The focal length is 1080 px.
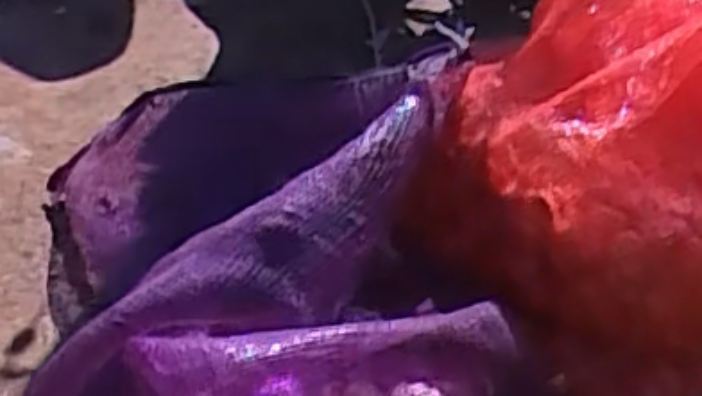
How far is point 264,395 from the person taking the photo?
2.223ft

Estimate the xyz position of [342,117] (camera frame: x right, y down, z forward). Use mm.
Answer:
(-7, -74, 997)

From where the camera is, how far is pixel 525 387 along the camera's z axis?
0.800 m

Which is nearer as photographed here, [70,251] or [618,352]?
[618,352]

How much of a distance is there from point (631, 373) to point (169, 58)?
753 millimetres

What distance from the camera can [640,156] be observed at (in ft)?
2.790

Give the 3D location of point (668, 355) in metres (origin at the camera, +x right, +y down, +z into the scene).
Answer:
(0.253, 0.126, 0.861)

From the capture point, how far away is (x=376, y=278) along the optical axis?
2.927ft

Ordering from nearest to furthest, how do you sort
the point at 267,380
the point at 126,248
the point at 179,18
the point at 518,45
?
the point at 267,380 < the point at 518,45 < the point at 126,248 < the point at 179,18

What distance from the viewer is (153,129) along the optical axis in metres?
1.057

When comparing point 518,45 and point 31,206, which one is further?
point 31,206

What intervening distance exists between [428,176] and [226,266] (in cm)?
19.3

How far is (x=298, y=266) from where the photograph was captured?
0.753m

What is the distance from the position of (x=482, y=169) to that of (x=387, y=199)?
0.091 meters

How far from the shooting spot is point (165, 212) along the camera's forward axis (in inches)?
43.76

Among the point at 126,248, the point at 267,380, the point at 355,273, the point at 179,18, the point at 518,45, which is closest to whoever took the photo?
the point at 267,380

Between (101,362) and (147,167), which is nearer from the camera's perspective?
(101,362)

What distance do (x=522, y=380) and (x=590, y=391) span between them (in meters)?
0.111

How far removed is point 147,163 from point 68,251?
118mm

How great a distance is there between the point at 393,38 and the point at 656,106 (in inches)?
25.80

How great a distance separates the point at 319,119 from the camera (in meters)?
1.001

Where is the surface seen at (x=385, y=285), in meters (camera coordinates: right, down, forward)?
(0.029, 0.073, 0.898)

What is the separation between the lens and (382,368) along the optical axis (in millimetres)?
760
